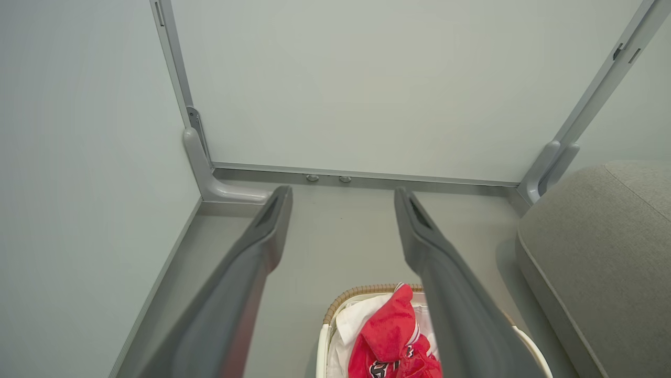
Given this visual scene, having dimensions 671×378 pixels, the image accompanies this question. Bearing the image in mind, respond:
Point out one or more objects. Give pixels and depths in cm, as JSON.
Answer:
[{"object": "clothing", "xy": [390, 336], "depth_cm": 34.5}]

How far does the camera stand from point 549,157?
0.718 metres

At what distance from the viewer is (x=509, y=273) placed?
2.037 feet

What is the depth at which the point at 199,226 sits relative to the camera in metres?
0.635

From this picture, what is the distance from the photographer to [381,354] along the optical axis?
1.120 ft

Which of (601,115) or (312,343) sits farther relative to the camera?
(601,115)

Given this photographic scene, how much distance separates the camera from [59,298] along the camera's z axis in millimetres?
250

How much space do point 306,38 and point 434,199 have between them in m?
0.591

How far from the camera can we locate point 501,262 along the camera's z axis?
645 mm

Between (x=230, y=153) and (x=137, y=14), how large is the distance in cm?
38.3

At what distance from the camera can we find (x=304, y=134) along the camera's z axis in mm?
661

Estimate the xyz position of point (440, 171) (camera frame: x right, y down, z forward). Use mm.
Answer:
(313, -23, 762)

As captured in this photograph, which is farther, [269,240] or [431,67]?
[431,67]

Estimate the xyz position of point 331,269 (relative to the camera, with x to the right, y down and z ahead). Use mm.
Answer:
(-11, 207, 582)

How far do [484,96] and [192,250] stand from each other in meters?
0.789

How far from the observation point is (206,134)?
644 mm

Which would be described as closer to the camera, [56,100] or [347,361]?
[56,100]

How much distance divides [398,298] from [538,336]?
15.46 inches
